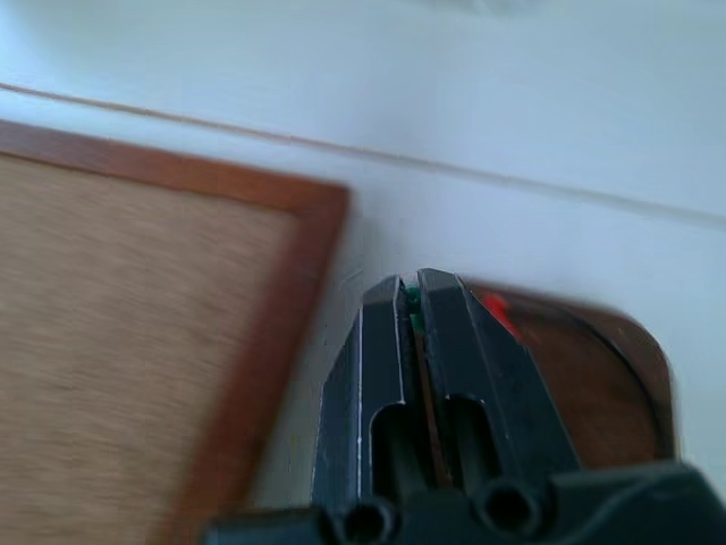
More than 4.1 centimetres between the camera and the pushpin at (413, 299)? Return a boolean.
true
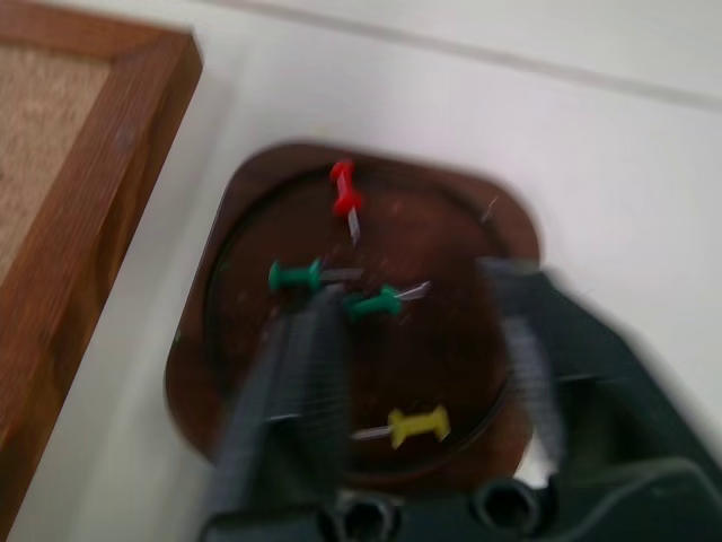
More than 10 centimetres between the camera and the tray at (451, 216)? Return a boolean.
true
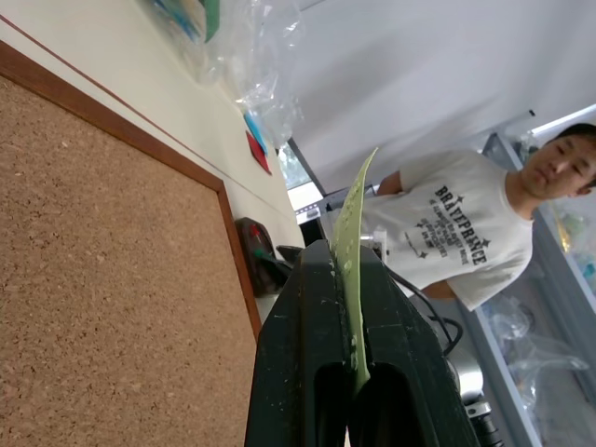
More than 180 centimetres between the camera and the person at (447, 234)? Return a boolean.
false
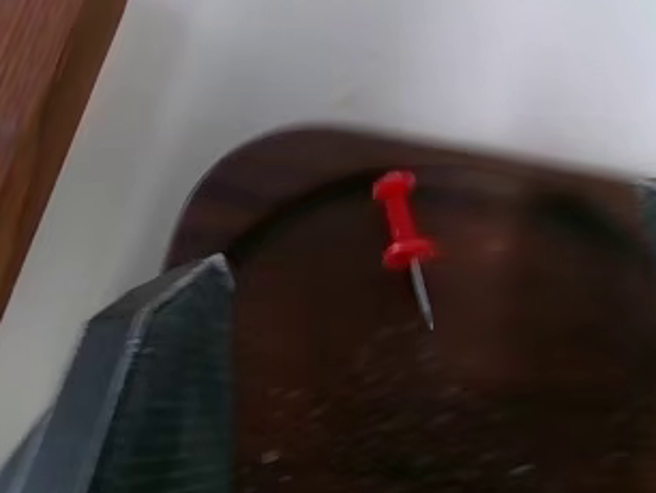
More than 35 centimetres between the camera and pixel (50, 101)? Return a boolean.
false
